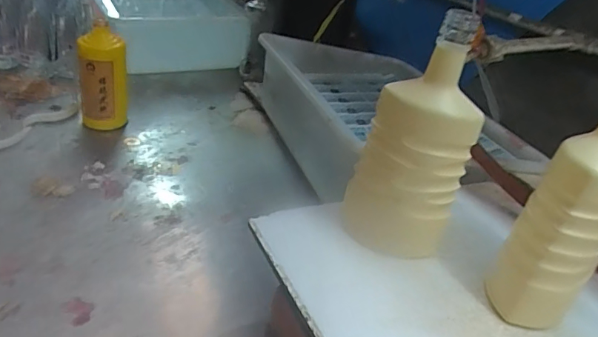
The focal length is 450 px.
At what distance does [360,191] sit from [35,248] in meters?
0.406

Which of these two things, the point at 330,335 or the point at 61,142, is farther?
the point at 61,142

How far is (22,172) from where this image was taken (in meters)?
0.669

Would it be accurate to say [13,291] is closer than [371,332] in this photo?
No

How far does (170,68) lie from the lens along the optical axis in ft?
3.431

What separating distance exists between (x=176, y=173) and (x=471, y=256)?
0.463 meters

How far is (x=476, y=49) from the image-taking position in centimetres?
63.6

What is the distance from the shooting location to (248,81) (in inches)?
40.64

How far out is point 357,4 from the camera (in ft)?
3.576

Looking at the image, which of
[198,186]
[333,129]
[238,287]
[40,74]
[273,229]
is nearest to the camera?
[273,229]

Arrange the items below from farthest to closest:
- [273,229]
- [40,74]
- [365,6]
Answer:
[365,6] → [40,74] → [273,229]

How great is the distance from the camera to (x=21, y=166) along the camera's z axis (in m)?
0.681

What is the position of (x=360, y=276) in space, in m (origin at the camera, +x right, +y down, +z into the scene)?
(0.061, 0.107, 0.462)

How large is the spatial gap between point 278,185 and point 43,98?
480 mm

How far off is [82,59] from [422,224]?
57.7 centimetres

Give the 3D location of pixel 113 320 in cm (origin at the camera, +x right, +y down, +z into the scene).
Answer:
(-20.3, 16.5, 50.3)

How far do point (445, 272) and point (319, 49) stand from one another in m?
0.573

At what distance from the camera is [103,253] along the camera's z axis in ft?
1.903

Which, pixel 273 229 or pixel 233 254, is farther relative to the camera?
pixel 233 254

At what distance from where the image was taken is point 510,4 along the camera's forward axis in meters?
0.820

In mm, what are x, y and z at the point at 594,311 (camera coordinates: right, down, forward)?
(301, 145, 477)

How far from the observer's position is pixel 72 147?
745 millimetres

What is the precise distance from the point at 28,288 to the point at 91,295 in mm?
69
